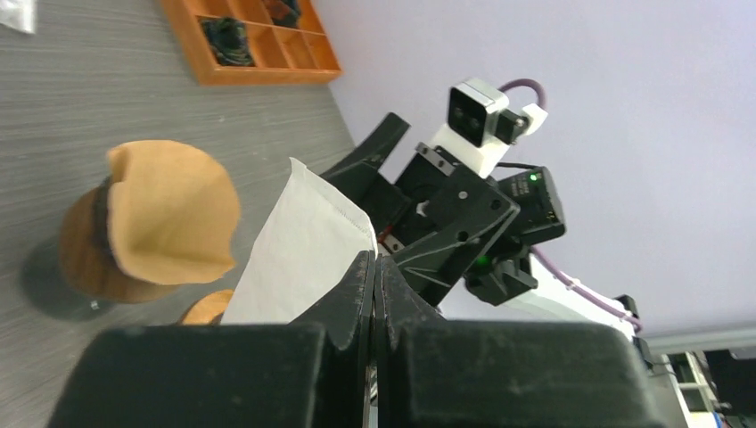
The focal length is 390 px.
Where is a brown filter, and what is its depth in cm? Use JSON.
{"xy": [174, 209], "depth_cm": 31.1}
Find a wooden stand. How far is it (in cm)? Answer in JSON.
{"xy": [308, 66], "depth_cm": 77.5}
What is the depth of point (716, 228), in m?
0.642
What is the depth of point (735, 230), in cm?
63.2
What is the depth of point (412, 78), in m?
0.799
